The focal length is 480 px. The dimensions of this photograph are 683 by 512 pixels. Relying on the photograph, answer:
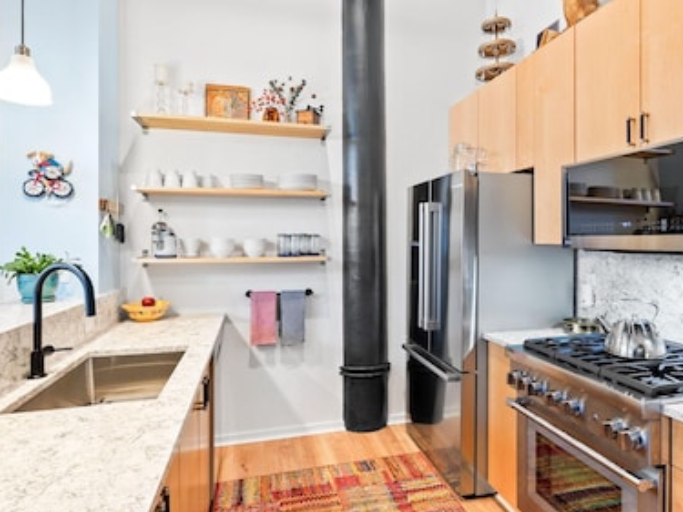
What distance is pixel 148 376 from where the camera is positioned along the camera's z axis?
232 centimetres

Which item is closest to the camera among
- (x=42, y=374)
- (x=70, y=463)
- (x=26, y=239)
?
(x=70, y=463)

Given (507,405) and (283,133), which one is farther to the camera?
(283,133)

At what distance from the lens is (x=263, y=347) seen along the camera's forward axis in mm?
3448

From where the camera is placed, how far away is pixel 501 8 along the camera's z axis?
3.50 metres

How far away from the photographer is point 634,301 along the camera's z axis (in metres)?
2.25

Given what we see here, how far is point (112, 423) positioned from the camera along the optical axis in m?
1.41

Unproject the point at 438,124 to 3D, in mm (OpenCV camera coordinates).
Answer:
(757, -1007, 3620)

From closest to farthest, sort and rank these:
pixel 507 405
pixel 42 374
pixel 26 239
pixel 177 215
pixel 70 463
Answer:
pixel 70 463, pixel 42 374, pixel 507 405, pixel 26 239, pixel 177 215

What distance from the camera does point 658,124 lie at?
1.67m

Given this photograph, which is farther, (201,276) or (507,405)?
(201,276)

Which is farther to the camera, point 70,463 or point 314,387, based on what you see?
point 314,387

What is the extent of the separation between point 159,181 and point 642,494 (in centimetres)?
292

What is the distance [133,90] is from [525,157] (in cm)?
248

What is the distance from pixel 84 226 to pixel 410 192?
6.34ft

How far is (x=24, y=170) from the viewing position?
107 inches

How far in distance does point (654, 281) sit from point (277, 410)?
2.51m

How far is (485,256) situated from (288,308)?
1461 millimetres

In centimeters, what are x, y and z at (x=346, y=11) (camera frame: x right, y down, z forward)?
(5, -165, 323)

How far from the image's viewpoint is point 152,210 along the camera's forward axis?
3280 mm

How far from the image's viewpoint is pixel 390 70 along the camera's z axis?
3568 mm

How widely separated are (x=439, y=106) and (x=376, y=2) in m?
0.87

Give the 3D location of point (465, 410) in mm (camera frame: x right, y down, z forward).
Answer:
(679, 829, 2569)
